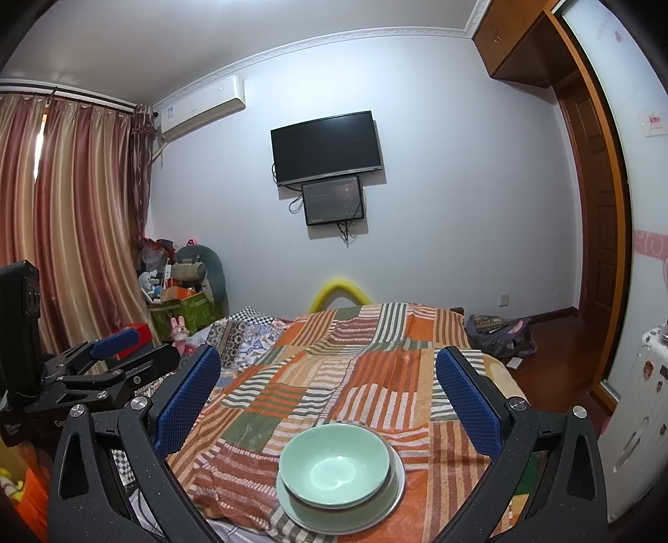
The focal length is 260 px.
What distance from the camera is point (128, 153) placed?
1.643 meters

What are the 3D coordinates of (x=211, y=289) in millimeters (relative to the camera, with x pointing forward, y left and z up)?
(1836, 875, -86)

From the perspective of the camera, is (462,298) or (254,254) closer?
(462,298)

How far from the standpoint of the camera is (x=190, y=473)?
0.331m

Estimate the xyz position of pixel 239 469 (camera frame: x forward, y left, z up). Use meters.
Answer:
(0.358, 0.159, -0.351)

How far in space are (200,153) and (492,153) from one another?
2.349 metres

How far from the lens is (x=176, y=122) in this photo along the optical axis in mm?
1686

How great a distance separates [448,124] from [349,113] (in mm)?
720

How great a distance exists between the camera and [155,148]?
190.5 cm

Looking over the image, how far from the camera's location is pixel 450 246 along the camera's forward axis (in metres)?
1.663

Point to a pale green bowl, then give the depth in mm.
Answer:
(334, 463), 314 mm

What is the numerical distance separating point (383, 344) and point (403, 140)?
4.738 feet

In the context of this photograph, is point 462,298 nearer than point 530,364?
No

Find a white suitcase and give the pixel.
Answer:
(638, 401)

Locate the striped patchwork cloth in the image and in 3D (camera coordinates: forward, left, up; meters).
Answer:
(334, 376), at (0.614, -0.020, -0.248)

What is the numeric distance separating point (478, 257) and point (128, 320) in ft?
8.637

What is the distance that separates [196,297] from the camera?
174.6 cm

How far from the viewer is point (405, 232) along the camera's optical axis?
66.97 inches

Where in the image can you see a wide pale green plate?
(301, 511)

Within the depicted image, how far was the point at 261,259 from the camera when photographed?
6.333 ft

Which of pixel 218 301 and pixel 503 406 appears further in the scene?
pixel 218 301
